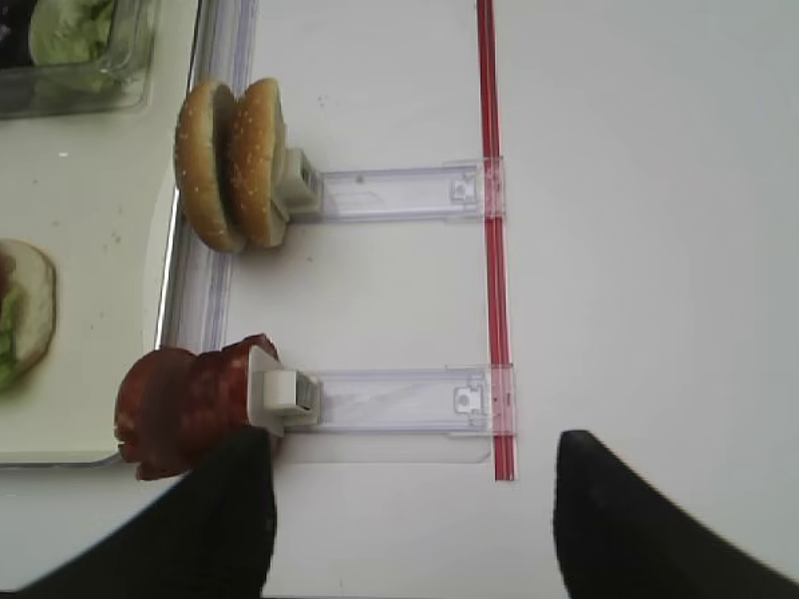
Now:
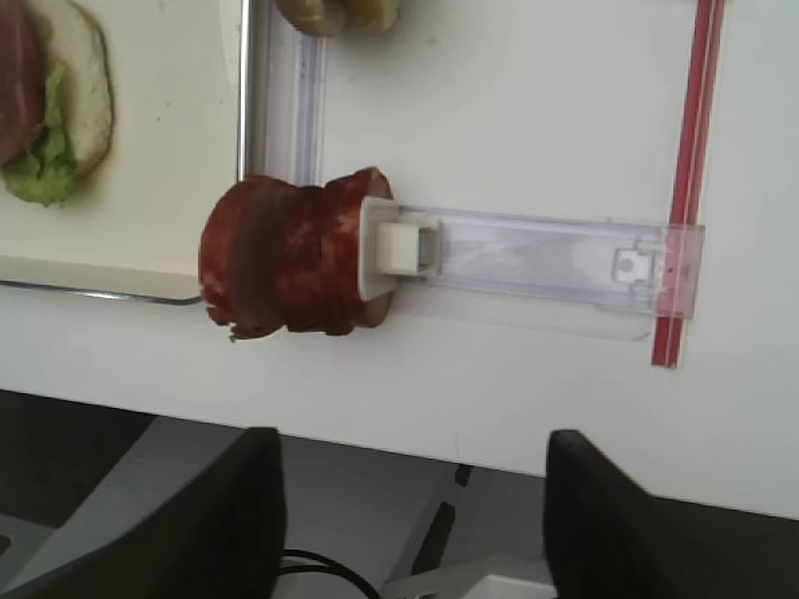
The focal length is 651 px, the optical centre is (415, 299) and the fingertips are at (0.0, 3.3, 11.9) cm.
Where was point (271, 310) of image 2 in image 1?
[175, 452]
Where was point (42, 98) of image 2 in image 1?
out of view
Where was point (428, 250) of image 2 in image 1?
[309, 397]
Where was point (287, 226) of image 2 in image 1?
[191, 377]
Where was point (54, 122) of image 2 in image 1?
[4, 328]
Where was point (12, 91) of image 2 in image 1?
out of view
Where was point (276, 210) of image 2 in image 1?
[183, 369]
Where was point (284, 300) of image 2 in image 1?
[186, 435]
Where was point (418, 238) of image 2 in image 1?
[296, 379]
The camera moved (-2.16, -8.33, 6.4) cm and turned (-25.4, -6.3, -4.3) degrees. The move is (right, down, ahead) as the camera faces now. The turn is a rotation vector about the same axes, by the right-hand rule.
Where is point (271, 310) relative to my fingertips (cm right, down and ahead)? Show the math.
Match in image 1: (175, 452)
Lens distortion: small
Corrected for the turn = (175, 452) rotated by (25.4, 6.3, 4.3) degrees = (255, 143)
Parallax in y = 143 - 310 = -167 px
Pixels from centre = 143 - 299 = -156 px
Depth = (focal length * move down - pixels from centre * move ahead) / parallax = (651 * (-8.33) - (-156) * 6.4) / (-167) = (-5422.83 - (-998.4)) / (-167) = -4424.43 / (-167) = 26.5 cm
Right of the camera = (x - centre x) * depth / focal length = (271 - 415) * 26.5 / 651 = -5.9 cm
Down from the camera = (y - centre y) * depth / focal length = (310 - 299) * 26.5 / 651 = 0.4 cm
Offset = (right, down, depth) - fingertips = (-5.9, 0.4, 26.5) - (0.0, 3.3, 11.9) = (-5.9, -2.9, 14.6) cm
Between the fingers? no
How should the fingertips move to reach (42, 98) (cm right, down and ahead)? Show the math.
Match in image 1: out of view, so can't triangulate
Depth by eye ~ 29.1 cm
Right of the camera ~ -16.5 cm
Down from the camera ~ -8.9 cm
Offset = (right, down, depth) - fingertips = (-16.5, -8.9, 29.1) - (0.0, 3.3, 11.9) = (-16.5, -12.2, 17.2) cm
Between the fingers? no
